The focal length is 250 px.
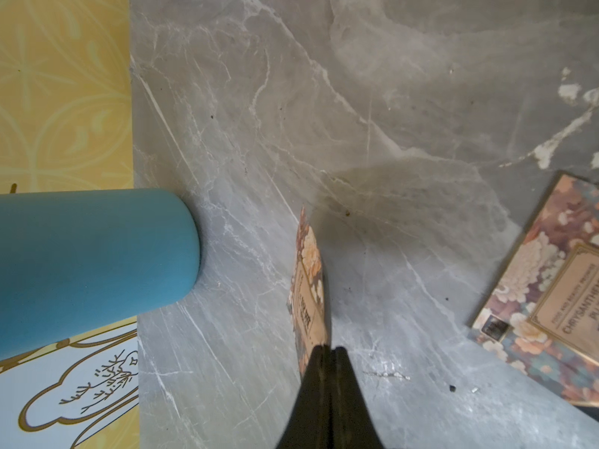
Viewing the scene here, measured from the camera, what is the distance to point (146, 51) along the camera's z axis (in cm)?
25.5

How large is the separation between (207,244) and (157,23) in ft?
0.644

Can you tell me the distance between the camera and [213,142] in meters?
0.211

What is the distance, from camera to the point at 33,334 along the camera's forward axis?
0.535 ft

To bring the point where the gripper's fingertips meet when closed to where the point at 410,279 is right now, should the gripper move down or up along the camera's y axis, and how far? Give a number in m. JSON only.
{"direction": "up", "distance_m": 0.020}

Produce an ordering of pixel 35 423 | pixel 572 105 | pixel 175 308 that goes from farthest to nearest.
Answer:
pixel 35 423 → pixel 175 308 → pixel 572 105

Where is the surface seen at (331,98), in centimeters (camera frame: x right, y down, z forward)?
(2.0, -7.1, 14.8)

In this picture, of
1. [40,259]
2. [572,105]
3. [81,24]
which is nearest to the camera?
[572,105]

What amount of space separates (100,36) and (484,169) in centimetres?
41.3

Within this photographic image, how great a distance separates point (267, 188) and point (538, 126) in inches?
6.00

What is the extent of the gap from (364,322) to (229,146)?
0.155 metres

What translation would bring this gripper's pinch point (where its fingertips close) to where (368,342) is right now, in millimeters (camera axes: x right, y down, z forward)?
(32, 18, 53)

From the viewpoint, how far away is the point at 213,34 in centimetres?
20.0

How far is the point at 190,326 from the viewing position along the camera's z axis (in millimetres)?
255

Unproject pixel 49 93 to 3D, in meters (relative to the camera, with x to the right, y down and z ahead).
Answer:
(-0.258, -0.128, 0.287)

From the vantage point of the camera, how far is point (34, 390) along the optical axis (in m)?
0.312

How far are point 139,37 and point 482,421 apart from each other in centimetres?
38.7

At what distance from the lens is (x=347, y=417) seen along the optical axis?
61mm

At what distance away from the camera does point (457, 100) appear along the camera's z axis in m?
0.111

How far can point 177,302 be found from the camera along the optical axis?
265mm

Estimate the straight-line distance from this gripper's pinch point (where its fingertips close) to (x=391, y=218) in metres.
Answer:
0.076

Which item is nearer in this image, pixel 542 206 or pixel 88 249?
pixel 542 206

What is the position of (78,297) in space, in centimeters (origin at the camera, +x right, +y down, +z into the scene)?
(-13.3, 4.1, 16.9)

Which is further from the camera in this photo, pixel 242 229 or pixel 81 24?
pixel 81 24

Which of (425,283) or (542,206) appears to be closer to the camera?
(542,206)

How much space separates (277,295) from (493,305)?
0.132 metres

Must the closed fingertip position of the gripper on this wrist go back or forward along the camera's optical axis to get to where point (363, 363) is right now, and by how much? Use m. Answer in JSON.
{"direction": "forward", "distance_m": 0.056}
